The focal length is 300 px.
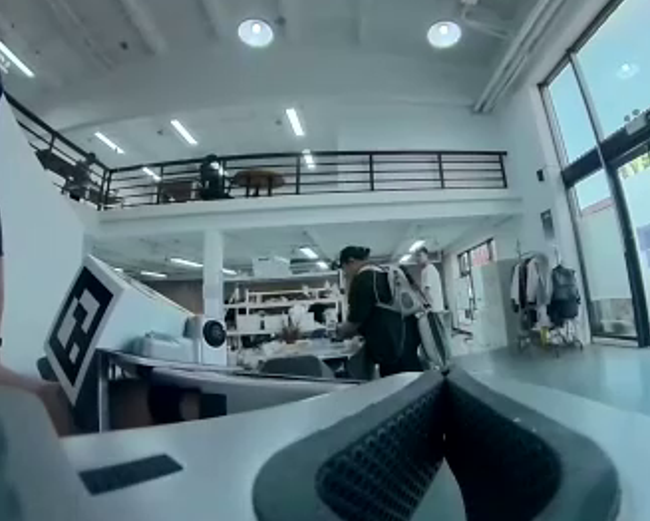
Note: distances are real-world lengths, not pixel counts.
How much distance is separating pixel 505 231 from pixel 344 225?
309.2 cm

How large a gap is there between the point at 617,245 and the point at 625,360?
4.935ft

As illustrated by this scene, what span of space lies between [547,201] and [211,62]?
7.198 m

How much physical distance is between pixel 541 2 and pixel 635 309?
14.229ft

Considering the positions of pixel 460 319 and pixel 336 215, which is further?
pixel 460 319

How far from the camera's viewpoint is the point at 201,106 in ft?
20.433

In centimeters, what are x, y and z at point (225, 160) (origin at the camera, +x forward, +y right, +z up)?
(556.5, -187.4, 175.7)

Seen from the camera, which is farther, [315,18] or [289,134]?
[289,134]

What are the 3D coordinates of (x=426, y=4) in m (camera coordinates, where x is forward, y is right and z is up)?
(3.960, 1.387, 4.440)

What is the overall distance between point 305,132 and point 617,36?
6504mm

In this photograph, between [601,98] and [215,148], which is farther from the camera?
[215,148]

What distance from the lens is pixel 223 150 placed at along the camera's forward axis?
26.958 ft

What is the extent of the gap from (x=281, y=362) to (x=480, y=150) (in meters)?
5.127

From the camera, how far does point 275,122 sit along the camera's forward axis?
22.684 ft

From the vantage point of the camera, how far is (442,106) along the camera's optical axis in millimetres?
5177

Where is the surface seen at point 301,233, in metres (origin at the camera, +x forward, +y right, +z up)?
(6.348, -0.492, 0.537)

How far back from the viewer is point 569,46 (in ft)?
8.971

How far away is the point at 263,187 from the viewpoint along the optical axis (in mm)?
5676

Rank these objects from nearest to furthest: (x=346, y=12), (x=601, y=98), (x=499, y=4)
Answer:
(x=601, y=98) < (x=499, y=4) < (x=346, y=12)

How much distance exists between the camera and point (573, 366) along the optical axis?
8.426ft

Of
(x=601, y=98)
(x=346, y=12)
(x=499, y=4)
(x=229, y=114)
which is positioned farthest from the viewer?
(x=229, y=114)

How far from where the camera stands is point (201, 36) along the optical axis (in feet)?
18.342

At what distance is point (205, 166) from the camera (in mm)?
5641
